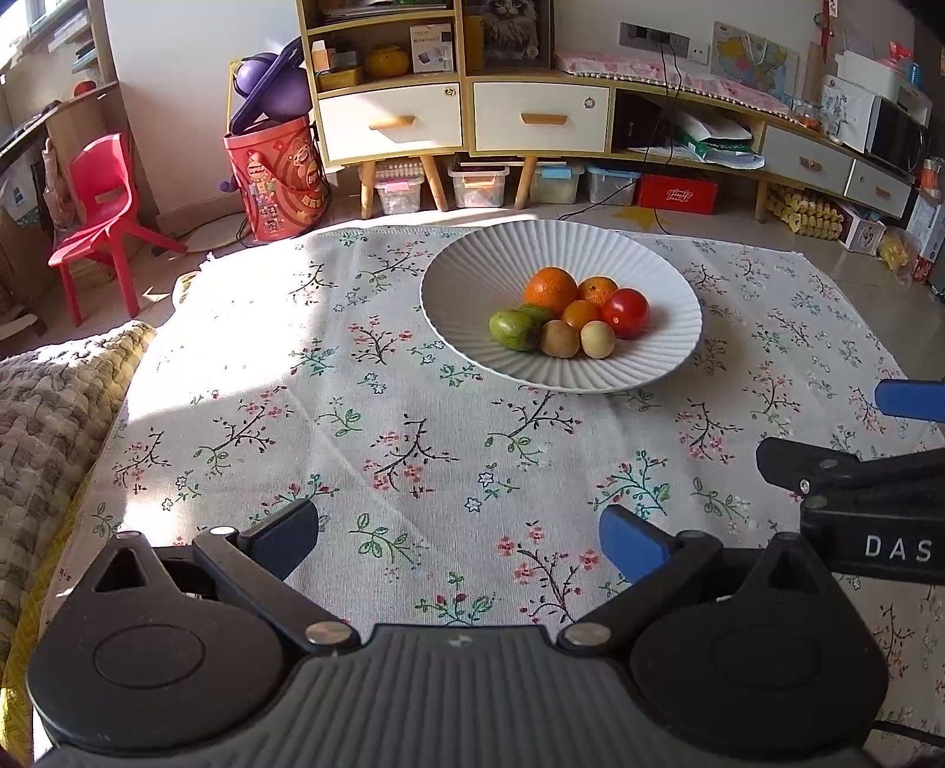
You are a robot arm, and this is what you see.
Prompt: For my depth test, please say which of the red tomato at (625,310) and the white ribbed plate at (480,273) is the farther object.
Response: The white ribbed plate.

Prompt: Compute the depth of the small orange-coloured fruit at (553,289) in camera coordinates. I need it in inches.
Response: Approx. 12.1 inches.

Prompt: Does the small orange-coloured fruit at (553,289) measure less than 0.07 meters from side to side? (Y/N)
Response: Y.

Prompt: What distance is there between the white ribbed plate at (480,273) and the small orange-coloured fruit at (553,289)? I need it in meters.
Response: Approx. 0.069 meters.

